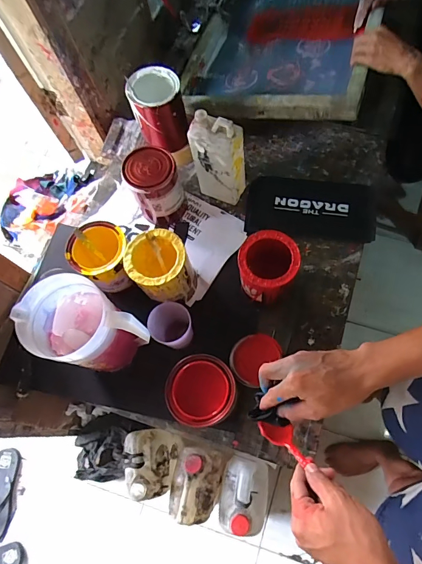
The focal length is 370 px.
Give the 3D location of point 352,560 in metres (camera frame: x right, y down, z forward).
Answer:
(0.126, 0.246, 0.305)

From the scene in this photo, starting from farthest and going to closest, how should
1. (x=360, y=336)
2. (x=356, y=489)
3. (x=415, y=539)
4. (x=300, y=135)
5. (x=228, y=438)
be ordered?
1. (x=360, y=336)
2. (x=356, y=489)
3. (x=300, y=135)
4. (x=228, y=438)
5. (x=415, y=539)

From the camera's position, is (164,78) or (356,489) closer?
(164,78)

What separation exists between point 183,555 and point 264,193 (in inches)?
45.75

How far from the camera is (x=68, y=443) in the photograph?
1.348 meters

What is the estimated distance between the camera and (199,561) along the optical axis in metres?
1.170

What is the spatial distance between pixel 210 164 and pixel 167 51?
1.955ft

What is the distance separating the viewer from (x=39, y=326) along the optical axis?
63.0 centimetres

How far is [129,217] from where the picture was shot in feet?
2.934

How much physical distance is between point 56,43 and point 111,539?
4.654ft

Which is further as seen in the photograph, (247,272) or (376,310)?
(376,310)

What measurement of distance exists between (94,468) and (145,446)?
0.346 meters

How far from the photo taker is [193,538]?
1194mm

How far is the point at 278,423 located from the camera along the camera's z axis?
17.78 inches

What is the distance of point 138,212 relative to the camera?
88.9cm

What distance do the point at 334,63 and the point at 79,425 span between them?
133.1 cm

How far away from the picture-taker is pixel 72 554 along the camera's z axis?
48.67 inches

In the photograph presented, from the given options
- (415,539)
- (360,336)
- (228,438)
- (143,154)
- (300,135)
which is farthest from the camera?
(360,336)

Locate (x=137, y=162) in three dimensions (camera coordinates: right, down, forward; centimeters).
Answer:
(-14.4, -24.2, 77.4)

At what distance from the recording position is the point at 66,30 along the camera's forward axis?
0.799 meters

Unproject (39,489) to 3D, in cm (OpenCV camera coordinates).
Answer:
(-58.6, 72.2, 132.0)

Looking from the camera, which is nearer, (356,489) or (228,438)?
(228,438)

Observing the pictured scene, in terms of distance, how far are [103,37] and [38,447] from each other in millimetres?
1304
